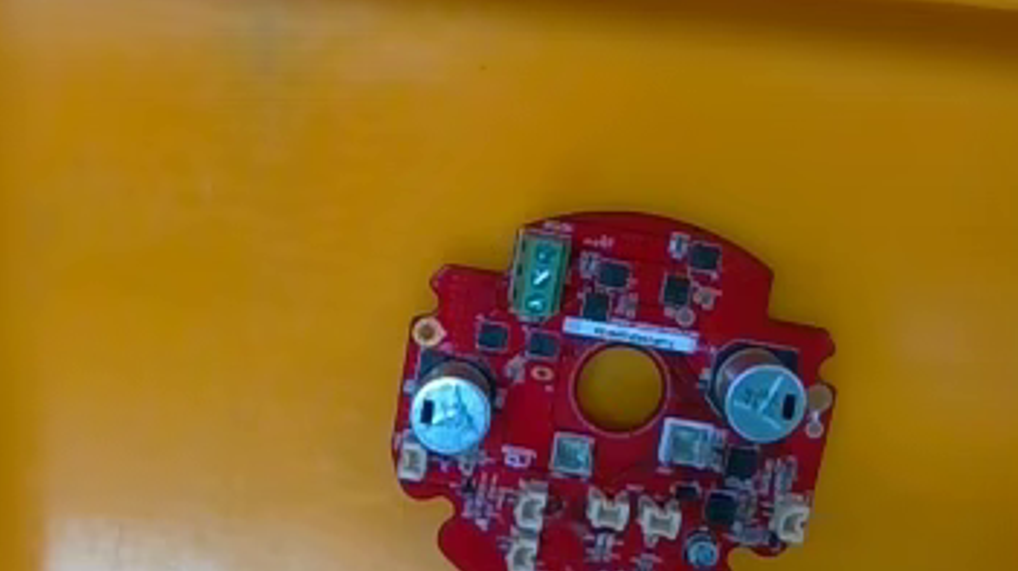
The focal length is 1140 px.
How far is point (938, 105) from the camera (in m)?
0.23
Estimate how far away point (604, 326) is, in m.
0.24
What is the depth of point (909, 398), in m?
0.25
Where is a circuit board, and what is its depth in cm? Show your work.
Location: (491, 401)
Edges: (401, 383), (821, 453)
Size in pixels = sqrt((821 - 401)^2 + (453 - 383)^2) = 426 px
Physical size ≈ 9.2 cm
Distance from the camera = focal length * physical size / size in pixels = 1140 * 9.2 / 426 = 24.6 cm
